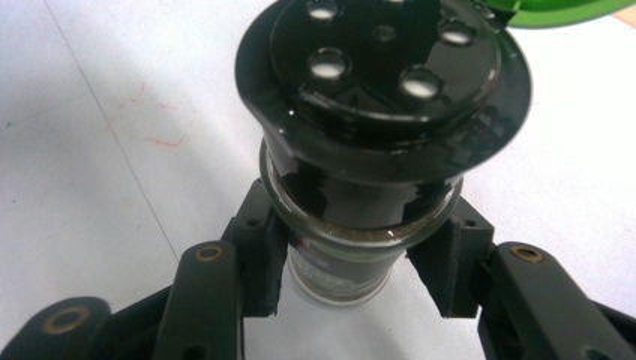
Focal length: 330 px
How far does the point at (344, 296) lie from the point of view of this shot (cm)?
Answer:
9.6 cm
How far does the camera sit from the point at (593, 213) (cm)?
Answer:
14.5 cm
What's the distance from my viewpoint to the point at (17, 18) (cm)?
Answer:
21.1 cm
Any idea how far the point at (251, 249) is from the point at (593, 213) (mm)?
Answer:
158 mm
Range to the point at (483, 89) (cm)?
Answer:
3.4 cm
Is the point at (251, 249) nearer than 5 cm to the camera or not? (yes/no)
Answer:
no
